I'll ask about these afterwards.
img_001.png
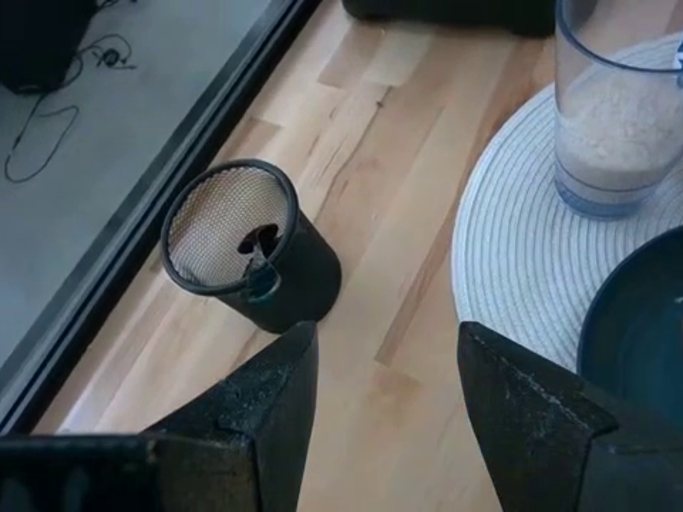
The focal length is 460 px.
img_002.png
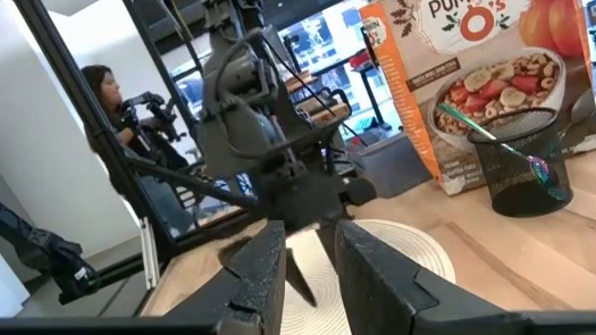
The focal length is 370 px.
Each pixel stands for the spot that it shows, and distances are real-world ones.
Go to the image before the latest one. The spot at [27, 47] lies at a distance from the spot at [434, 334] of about 238.2 cm.
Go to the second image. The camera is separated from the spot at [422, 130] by 51.8 cm.
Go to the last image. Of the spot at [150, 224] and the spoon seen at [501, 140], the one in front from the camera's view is the spoon seen at [501, 140].
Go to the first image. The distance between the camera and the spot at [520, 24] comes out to 37.9 cm.
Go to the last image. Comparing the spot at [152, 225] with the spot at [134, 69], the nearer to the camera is the spot at [152, 225].
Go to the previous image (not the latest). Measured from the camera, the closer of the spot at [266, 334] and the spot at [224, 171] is the spot at [224, 171].
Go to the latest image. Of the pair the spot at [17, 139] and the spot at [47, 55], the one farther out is the spot at [17, 139].
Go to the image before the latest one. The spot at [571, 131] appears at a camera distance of 24.4 cm.
